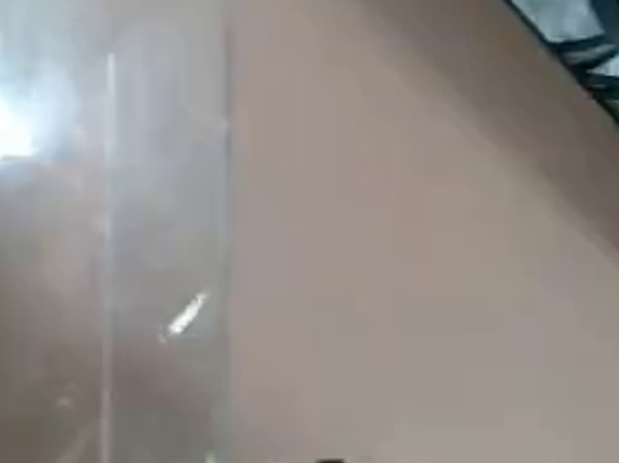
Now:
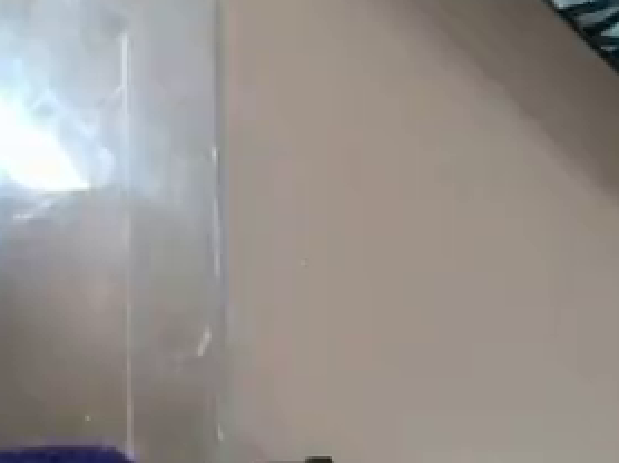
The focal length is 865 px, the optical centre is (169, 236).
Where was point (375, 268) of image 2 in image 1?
[358, 303]
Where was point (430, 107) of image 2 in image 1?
[420, 142]
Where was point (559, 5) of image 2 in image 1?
[551, 40]
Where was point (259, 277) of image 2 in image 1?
[242, 311]
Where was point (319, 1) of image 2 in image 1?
[312, 29]
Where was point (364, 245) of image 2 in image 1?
[348, 281]
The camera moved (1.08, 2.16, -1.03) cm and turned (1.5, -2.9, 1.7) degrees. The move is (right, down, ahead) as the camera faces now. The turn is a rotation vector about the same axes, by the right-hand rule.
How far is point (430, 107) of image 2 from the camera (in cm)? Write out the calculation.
Match in image 1: (420, 142)
Lens distortion: small
With the camera's turn undone = (420, 142) rotated by (-1.5, 2.9, -1.7) degrees = (465, 155)
Disparity in y = 155 - 107 = 48 px
Pixels from centre = 155 - 236 = -81 px
Depth = (focal length × move down - pixels from centre × move ahead) / disparity = (865 × 2.16 - (-81) × (-1.03)) / 48 = (1868.4 - 83.43) / 48 = 1784.97 / 48 = 37.2 cm
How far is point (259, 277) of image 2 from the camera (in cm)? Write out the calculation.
Match in image 1: (242, 311)
Lens distortion: small
With the camera's turn undone = (242, 311) rotated by (-1.5, 2.9, -1.7) degrees = (289, 331)
Disparity in y = 331 - 277 = 54 px
Pixels from centre = 331 - 236 = 95 px
Depth = (focal length × move down - pixels from centre × move ahead) / disparity = (865 × 2.16 - 95 × (-1.03)) / 54 = (1868.4 - (-97.85)) / 54 = 1966.25 / 54 = 36.4 cm
